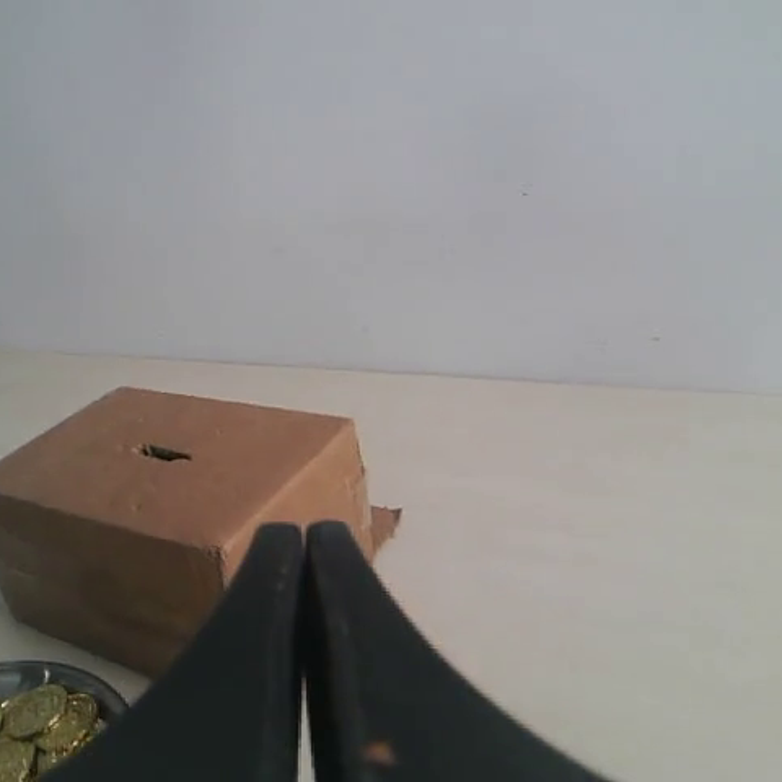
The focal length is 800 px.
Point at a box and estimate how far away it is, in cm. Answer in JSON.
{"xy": [168, 514], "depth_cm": 40.9}
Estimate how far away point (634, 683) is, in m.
0.40
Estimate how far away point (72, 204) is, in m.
0.88
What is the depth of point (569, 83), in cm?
60.1
